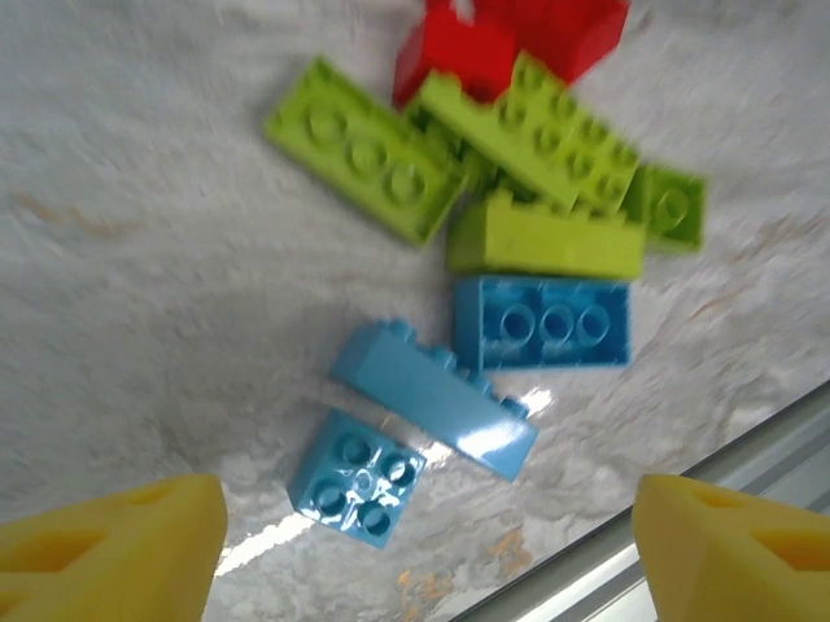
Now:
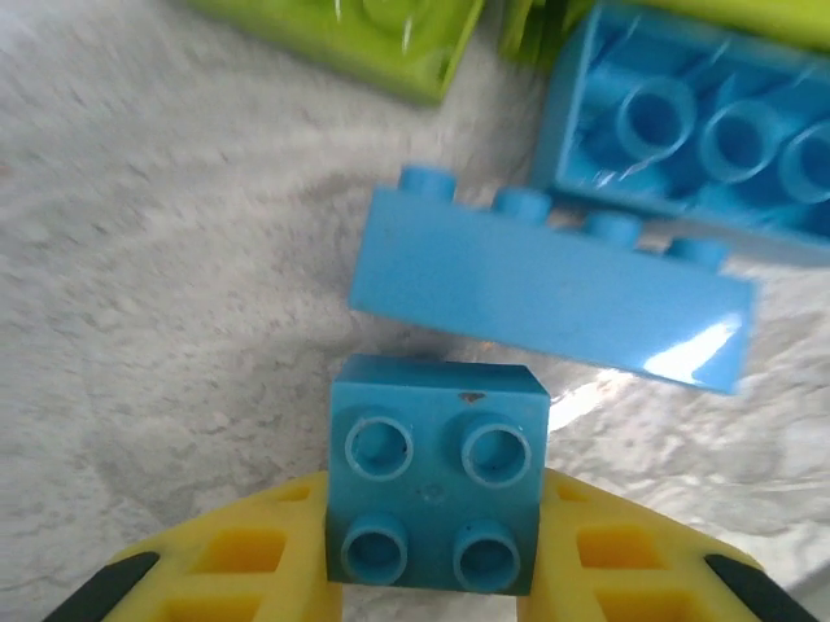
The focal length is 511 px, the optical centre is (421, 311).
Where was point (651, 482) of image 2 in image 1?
[494, 481]
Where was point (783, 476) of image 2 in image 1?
[562, 486]
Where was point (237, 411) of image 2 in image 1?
[261, 405]
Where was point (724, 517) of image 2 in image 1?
[529, 507]
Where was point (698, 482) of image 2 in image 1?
[519, 485]
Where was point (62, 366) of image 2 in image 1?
[151, 359]
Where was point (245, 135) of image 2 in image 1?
[301, 238]
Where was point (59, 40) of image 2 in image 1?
[198, 157]
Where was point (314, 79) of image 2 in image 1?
[347, 215]
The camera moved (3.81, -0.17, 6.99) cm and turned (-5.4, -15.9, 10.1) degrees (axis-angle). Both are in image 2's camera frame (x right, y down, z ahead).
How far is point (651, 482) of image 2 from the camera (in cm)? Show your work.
Same point in image 1: (494, 481)
Lens distortion: small
Without the rotation = (494, 481) rotated by (5.4, 15.9, -10.1) degrees = (672, 412)
Parallax in y = 412 - 482 = -70 px
Pixels from centre = 412 - 311 = 101 px
Depth = (focal length × move down - pixels from centre × move ahead) / parallax = (511 × (-0.17) - 101 × 6.99) / (-70) = (-86.87 - 705.99) / (-70) = -792.86 / (-70) = 11.3 cm
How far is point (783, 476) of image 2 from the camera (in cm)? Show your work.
Same point in image 1: (562, 486)
Lens distortion: small
Without the rotation = (562, 486) rotated by (5.4, 15.9, -10.1) degrees = (754, 410)
Parallax in y = 410 - 476 = -66 px
Pixels from centre = 410 - 311 = 99 px
Depth = (focal length × move down - pixels from centre × move ahead) / parallax = (511 × (-0.17) - 99 × 6.99) / (-66) = (-86.87 - 692.01) / (-66) = -778.88 / (-66) = 11.8 cm
